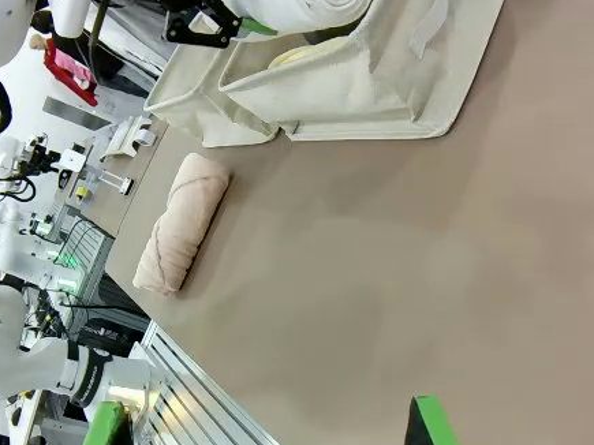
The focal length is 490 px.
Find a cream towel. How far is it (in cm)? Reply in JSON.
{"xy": [200, 184], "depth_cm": 68.8}
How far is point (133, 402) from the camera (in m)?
1.013
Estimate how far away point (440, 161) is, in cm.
40.2
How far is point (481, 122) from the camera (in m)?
0.375
